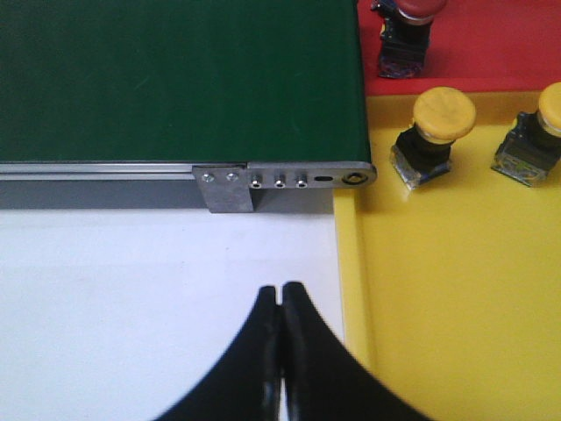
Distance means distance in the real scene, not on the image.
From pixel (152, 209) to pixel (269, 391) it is 29.2 cm.
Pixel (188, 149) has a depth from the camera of 27.6 cm.
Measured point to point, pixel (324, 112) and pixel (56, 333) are 23.8 cm apart.
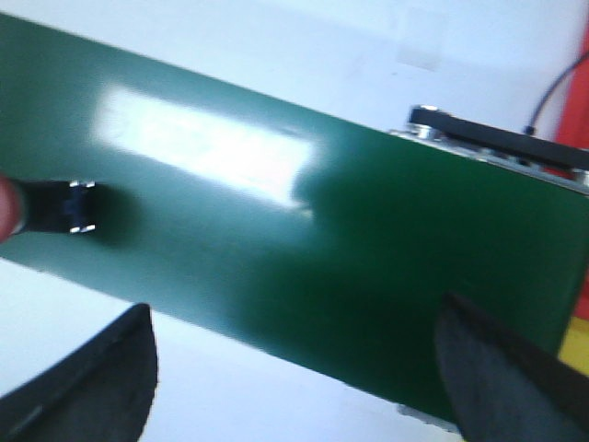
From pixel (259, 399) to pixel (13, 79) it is 27.5 cm.
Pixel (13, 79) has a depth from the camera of 27.3 cm.
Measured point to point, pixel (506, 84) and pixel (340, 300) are 19.4 cm apart.
